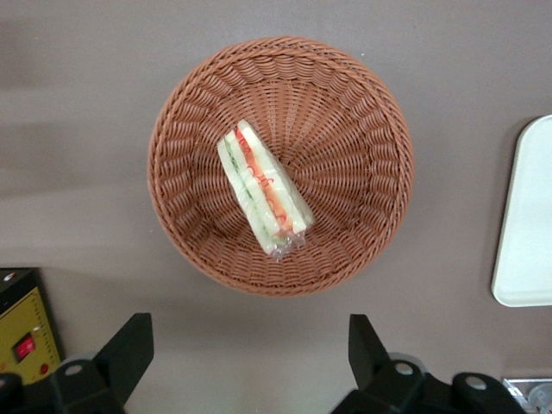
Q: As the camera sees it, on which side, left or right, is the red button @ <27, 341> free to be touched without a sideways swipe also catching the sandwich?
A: Left
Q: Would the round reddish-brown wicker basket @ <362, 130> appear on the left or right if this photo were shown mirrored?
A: Left
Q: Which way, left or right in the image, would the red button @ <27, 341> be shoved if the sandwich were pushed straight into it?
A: Left
